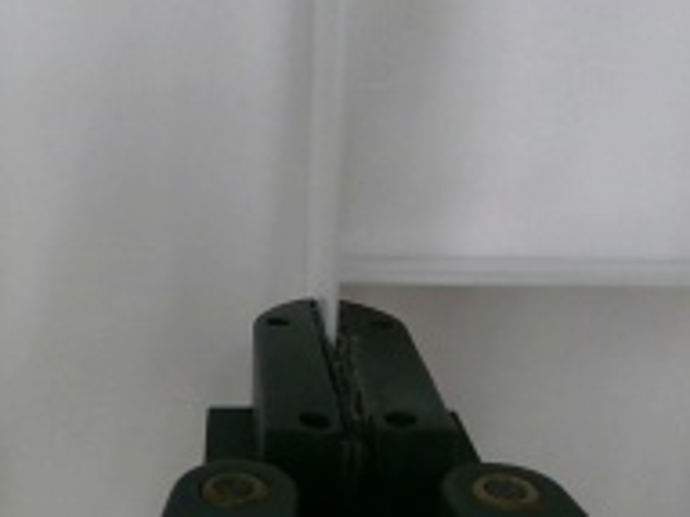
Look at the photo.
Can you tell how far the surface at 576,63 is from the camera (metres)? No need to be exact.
0.18
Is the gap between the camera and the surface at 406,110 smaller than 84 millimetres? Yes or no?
no
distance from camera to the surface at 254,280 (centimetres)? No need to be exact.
17
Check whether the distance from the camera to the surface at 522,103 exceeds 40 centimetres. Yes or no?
no
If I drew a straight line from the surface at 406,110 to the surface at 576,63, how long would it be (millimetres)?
39
